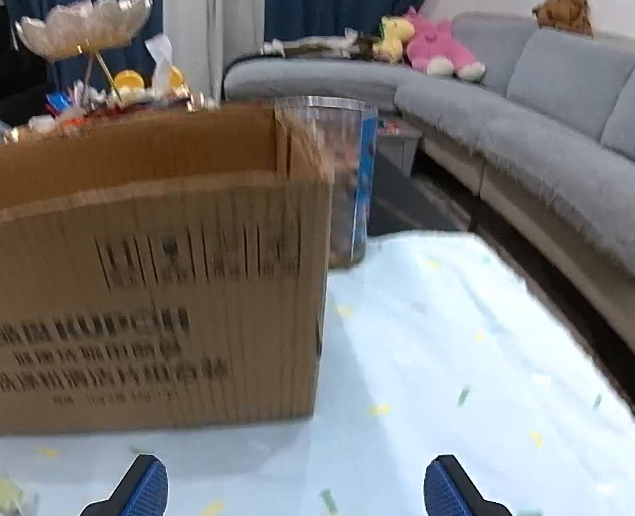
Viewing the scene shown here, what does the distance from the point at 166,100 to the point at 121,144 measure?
254mm

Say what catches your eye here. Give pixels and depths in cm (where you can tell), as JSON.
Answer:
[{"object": "grey sofa", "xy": [634, 159], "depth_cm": 113.6}, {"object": "pale green wrapped snack", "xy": [9, 497], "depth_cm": 16.0}, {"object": "clear jar", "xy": [345, 179]}, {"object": "open cardboard box", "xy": [123, 296], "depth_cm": 16.5}]

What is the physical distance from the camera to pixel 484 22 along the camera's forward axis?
208.3 cm

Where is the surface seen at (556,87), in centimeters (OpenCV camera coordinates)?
(101.0, -77.9, 152.5)

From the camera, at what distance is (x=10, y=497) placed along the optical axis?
0.525ft

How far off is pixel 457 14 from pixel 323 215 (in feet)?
9.74

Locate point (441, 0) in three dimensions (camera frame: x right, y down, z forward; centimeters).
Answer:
(82.6, -176.8, 239.7)

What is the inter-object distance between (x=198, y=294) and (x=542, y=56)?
206.1 centimetres

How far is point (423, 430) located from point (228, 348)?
12.7 cm

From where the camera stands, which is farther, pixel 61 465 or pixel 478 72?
pixel 478 72

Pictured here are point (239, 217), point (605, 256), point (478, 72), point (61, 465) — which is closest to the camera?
point (239, 217)

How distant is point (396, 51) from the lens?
2.22m

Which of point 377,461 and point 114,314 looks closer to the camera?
point 114,314

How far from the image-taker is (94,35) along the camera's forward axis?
0.44 m

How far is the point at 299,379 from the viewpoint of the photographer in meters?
0.21

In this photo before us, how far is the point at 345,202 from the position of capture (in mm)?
348

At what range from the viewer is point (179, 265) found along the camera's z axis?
6.42 inches

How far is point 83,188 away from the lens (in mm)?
272
